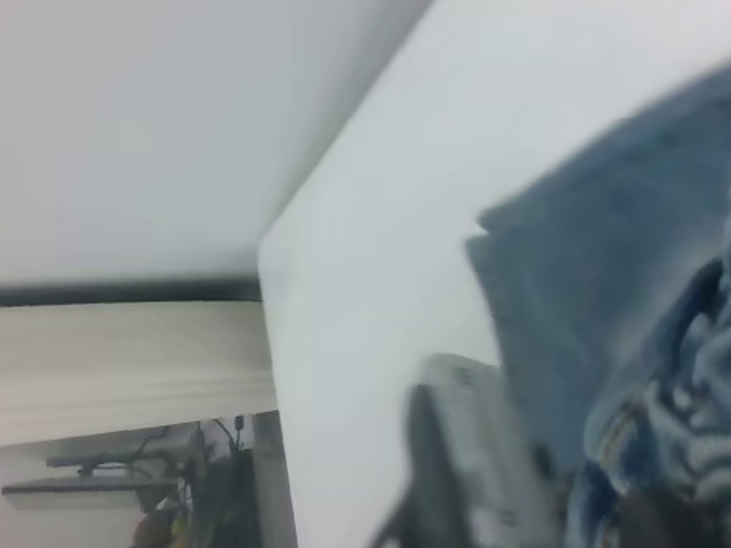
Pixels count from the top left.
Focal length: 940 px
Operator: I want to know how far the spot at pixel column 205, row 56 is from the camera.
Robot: approx. 63.6 cm
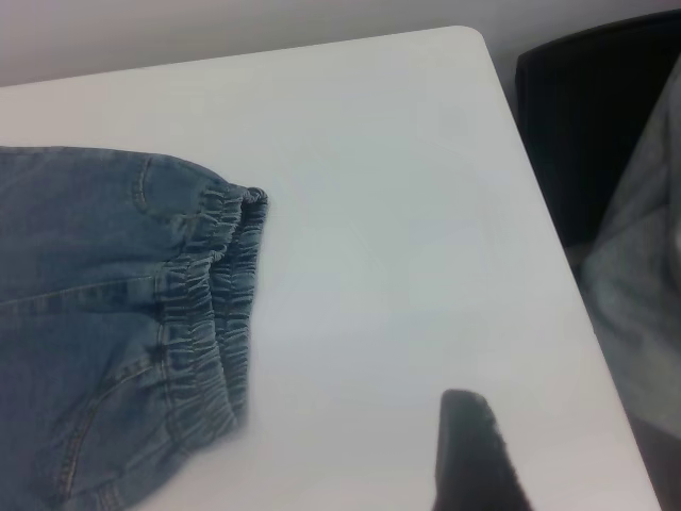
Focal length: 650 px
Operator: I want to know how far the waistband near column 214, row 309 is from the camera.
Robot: approx. 50.1 cm
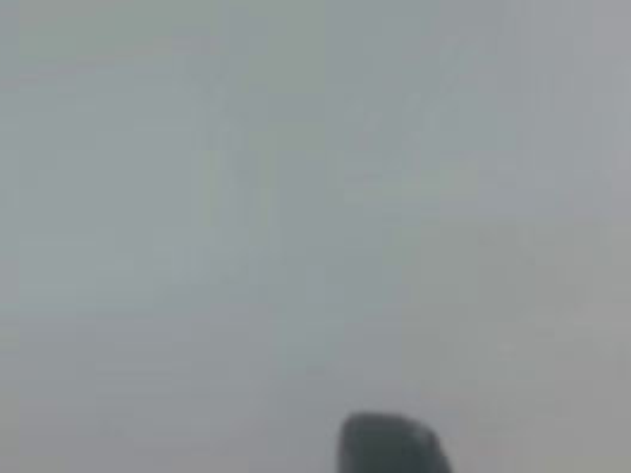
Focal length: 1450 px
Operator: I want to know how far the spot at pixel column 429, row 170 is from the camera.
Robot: approx. 50.7 cm
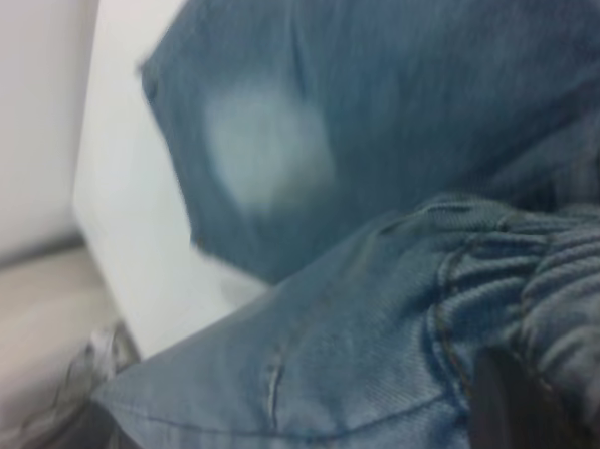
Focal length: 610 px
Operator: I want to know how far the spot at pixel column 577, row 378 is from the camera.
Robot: approx. 11.2 cm
